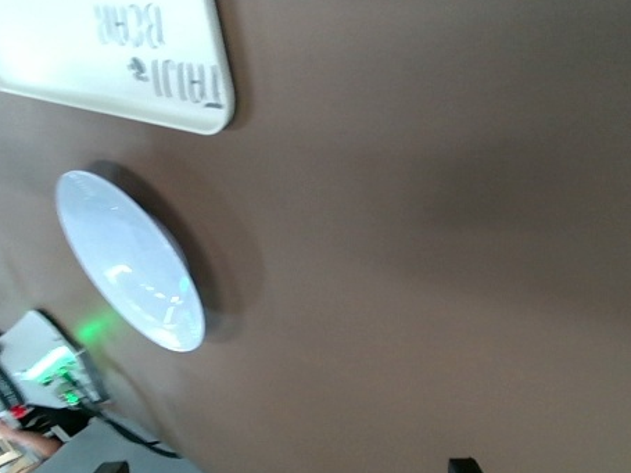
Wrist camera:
Input: Please tell me the depth of the surface at <203, 101> as seen from the camera. Use a full sentence.
Output: The surface at <203, 101> appears at a camera distance of 39.5cm.
Input: Could you check if the surface at <247, 233> is closer to the camera than 100cm? Return a boolean.
Output: True
Input: Depth to the surface at <630, 13>, please. Use a full sentence.
Output: Judging by eye, the surface at <630, 13> is 20.9cm from the camera.
Input: Give me the depth of the surface at <280, 131>. Use a full sentence.
Output: Along the camera's viewing axis, the surface at <280, 131> is 36.3cm out.
